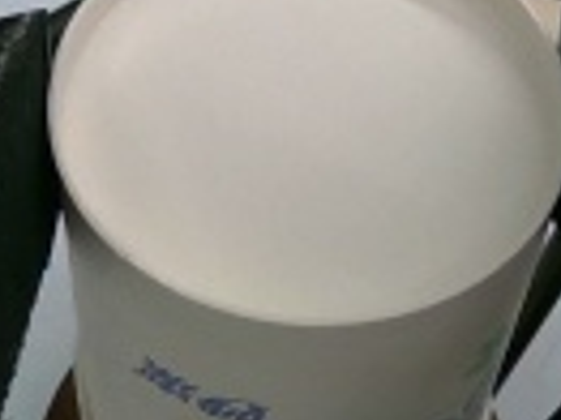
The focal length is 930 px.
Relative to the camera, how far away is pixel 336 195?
9.2 centimetres

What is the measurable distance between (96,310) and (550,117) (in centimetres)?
5.3

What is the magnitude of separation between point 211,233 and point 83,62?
0.086 ft

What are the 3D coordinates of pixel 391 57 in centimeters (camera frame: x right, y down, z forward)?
(1.2, -1.7, 10.1)

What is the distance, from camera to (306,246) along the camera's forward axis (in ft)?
0.292

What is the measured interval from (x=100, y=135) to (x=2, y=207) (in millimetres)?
14

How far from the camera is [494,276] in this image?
0.295ft

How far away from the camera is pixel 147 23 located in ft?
0.338

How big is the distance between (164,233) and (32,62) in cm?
2.5

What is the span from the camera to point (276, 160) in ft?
0.309

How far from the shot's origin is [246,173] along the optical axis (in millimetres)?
93

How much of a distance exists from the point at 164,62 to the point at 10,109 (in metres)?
0.019

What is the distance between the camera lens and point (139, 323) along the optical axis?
9.4 cm

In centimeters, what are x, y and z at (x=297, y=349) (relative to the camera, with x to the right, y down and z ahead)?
(0.1, 1.3, 8.8)

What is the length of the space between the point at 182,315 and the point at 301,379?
0.043 ft

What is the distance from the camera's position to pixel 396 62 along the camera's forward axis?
0.101 m

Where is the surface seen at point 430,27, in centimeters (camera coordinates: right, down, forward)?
(1.7, -2.0, 10.4)

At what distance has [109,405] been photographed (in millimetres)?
119
